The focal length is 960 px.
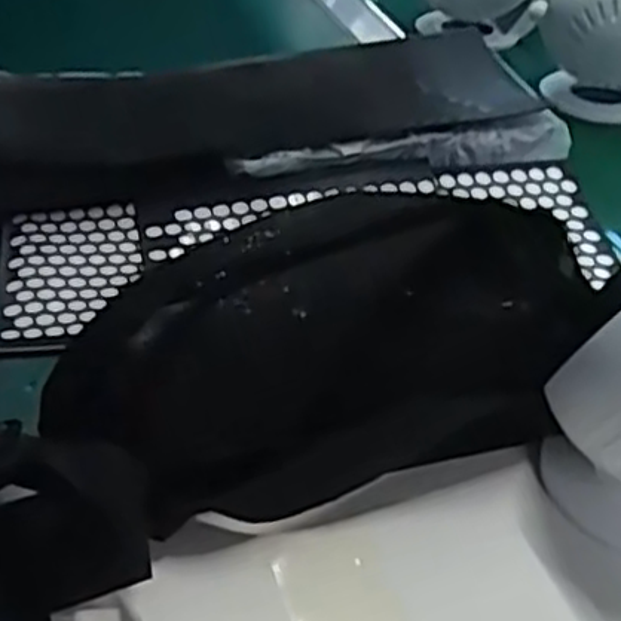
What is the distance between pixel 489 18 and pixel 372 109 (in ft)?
0.911

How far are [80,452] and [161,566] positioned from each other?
62mm

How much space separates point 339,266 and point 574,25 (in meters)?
0.411

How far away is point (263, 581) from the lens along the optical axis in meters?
0.372

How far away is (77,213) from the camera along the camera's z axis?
1.867 feet

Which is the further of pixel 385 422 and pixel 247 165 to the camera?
pixel 247 165

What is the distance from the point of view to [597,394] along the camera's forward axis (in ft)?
1.181

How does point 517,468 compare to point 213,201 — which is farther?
point 213,201

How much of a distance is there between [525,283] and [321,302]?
3.49 inches

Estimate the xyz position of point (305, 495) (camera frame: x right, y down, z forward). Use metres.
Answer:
(-0.002, 0.075, 0.389)

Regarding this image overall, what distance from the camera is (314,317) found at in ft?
1.336

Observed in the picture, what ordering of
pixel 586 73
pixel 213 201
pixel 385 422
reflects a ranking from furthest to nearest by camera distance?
pixel 586 73, pixel 213 201, pixel 385 422

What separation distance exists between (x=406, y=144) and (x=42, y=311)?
24.4 centimetres

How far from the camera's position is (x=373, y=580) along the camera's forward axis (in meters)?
0.377

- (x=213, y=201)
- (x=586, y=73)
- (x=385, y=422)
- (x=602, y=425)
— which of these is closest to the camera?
(x=602, y=425)

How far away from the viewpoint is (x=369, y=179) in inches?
23.51

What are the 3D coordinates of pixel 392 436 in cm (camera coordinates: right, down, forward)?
(3.5, 5.3, 40.8)

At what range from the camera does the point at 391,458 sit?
41.1 cm

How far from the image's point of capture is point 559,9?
0.724 m

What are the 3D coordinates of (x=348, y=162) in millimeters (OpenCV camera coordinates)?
(23, -89, 594)

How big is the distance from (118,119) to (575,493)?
0.418 metres

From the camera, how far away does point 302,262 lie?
399 millimetres

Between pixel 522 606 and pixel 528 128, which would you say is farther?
pixel 528 128
